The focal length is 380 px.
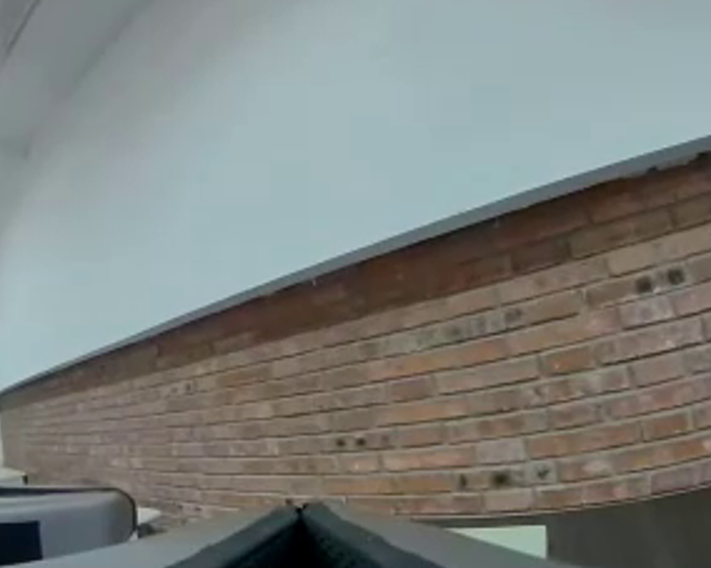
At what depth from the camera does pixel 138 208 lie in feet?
4.284

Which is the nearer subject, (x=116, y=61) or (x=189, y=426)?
(x=189, y=426)

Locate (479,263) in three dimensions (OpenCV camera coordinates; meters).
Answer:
(0.294, -0.049, 0.893)

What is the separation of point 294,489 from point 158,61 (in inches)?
69.87

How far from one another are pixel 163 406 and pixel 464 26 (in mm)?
1580

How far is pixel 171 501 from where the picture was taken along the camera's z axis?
1239mm

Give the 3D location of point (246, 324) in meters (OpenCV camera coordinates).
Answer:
(-0.350, 0.127, 1.177)

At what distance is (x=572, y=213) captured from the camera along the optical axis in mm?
815

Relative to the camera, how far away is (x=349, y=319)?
102.2 cm

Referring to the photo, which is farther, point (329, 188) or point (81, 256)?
point (81, 256)

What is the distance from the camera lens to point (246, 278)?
3.333 ft

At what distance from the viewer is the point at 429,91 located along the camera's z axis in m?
0.848

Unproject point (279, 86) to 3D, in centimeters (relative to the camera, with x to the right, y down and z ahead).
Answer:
(-21.5, -59.3, 105.4)

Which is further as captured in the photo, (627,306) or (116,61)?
(116,61)

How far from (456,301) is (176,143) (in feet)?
3.596

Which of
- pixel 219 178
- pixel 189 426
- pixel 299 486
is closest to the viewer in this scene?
pixel 299 486

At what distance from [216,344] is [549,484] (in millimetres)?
1063

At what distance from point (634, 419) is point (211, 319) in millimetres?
1245

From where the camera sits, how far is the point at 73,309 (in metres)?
1.488

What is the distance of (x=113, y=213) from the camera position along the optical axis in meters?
1.398

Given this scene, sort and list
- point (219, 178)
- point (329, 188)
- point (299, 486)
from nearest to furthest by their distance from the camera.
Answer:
point (329, 188) < point (299, 486) < point (219, 178)

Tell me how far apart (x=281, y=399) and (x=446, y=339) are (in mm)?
521

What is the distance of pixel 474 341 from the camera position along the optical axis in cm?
87.2
